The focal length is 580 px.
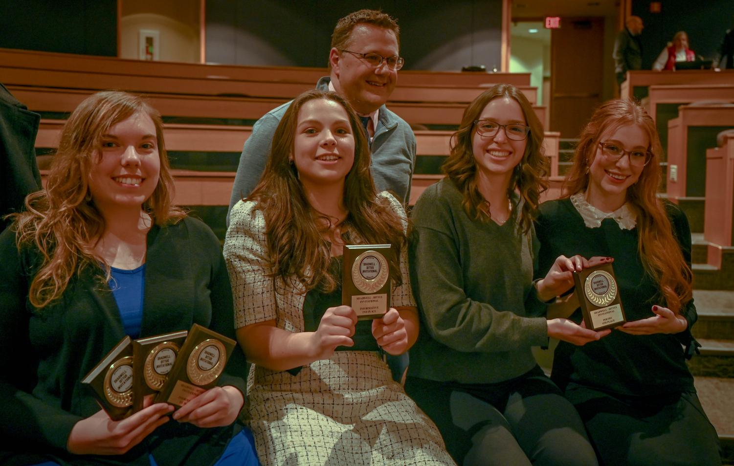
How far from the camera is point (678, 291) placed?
174 cm

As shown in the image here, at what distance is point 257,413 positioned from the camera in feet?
4.60

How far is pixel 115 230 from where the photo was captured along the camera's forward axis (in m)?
1.35

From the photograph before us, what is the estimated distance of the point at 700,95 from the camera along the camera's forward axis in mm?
6043

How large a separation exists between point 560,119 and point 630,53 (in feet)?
8.94

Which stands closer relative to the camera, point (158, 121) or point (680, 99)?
point (158, 121)

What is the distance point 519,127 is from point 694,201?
3112mm

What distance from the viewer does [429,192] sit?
65.8 inches

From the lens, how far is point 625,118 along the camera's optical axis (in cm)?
176

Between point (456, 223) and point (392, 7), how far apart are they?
26.3 feet

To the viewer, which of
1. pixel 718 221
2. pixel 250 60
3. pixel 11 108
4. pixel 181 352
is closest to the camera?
pixel 181 352

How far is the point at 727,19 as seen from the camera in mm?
8867

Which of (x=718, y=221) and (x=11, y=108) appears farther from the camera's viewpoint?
(x=718, y=221)

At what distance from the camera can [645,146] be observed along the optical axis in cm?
176

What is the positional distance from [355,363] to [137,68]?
613 cm

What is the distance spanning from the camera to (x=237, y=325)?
1.42 m

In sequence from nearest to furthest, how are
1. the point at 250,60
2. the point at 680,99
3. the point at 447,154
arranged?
1. the point at 447,154
2. the point at 680,99
3. the point at 250,60

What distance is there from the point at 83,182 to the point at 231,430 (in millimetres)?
647

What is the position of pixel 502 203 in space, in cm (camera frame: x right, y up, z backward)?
(40, 9, -172)

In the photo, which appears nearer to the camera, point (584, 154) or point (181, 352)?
point (181, 352)

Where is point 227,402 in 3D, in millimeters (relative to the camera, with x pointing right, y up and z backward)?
(-303, -367, -1265)

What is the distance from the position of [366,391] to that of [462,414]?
0.88 ft

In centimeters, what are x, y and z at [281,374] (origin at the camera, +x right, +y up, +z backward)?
(-21, -35, -143)
